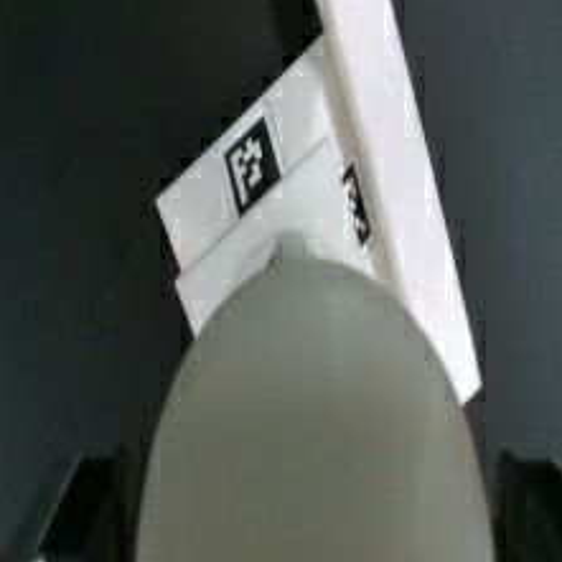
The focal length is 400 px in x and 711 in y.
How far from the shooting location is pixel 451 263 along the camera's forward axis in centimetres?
16.5

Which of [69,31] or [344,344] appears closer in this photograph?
[344,344]

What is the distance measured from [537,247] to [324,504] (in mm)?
180

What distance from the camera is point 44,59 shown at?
0.18 meters

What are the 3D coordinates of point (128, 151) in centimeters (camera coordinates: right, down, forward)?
(-6.9, -3.3, 18.4)

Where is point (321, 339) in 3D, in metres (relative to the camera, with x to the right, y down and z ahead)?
(0.007, 0.006, 0.067)

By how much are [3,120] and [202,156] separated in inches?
3.49

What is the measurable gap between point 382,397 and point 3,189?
189mm

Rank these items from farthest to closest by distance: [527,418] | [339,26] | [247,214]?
[527,418] > [339,26] > [247,214]

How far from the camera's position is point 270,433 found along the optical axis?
67 millimetres

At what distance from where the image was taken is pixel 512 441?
0.698 ft

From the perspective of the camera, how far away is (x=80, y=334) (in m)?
0.20

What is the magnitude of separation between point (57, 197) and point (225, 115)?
8.0cm

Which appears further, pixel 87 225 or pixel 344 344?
pixel 87 225

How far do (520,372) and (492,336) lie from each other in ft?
0.07

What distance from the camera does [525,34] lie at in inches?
7.13

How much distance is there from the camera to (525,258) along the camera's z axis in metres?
0.20

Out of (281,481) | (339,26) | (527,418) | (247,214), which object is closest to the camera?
(281,481)

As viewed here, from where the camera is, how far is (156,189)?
0.19 metres

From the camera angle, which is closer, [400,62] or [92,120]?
[400,62]

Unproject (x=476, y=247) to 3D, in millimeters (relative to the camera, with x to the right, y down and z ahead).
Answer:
(96, -9, 196)

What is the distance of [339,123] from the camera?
170 millimetres

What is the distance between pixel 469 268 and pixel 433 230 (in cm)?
4.7
